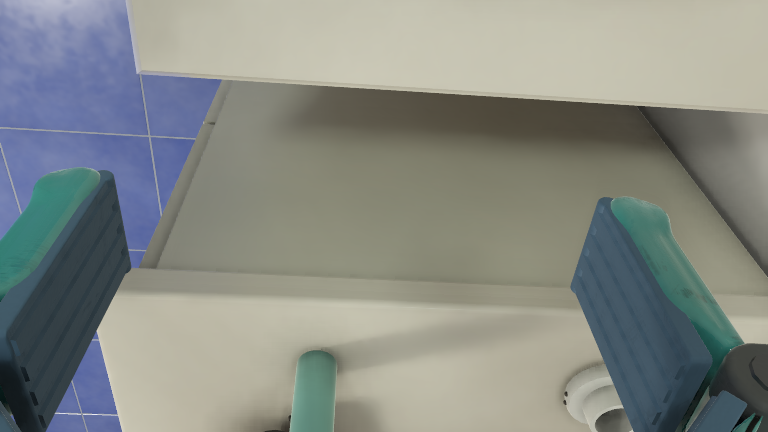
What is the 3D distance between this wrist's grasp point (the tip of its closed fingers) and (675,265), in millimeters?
61

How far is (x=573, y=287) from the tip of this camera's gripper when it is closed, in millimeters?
49

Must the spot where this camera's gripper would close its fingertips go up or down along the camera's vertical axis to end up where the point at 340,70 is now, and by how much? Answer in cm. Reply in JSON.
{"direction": "up", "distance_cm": 9.3}

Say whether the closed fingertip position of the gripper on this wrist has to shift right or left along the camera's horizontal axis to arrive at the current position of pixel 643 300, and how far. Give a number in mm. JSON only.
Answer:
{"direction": "right", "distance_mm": 50}

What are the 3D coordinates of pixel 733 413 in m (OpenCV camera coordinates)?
(0.048, 0.027, 0.089)

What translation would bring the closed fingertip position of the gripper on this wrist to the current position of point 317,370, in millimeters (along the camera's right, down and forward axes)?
(-42, 106, 321)

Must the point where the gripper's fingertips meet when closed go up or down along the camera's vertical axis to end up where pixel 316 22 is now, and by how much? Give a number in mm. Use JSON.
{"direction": "up", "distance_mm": 117}

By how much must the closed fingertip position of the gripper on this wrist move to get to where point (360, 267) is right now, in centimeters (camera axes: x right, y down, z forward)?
(-1.2, 3.6, 34.9)

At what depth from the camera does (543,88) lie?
0.409 meters

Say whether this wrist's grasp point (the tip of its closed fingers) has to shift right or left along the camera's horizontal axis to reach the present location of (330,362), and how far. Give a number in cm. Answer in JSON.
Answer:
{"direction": "left", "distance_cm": 3.3}

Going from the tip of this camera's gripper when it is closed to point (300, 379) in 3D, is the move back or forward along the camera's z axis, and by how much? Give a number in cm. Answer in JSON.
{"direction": "forward", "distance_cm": 31.9}

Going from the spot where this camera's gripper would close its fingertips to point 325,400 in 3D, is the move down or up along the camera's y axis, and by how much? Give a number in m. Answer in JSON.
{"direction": "down", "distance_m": 0.123}

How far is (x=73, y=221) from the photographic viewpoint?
11.2cm

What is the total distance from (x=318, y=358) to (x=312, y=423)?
5.5cm

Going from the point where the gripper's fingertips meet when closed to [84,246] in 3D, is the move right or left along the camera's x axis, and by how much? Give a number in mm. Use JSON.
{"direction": "left", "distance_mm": 47}

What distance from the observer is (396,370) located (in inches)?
19.24

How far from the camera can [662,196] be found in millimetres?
602

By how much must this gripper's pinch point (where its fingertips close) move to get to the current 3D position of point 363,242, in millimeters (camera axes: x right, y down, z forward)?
(-11, 18, 374)

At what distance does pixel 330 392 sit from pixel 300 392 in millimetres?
21

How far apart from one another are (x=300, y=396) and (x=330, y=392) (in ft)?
0.069
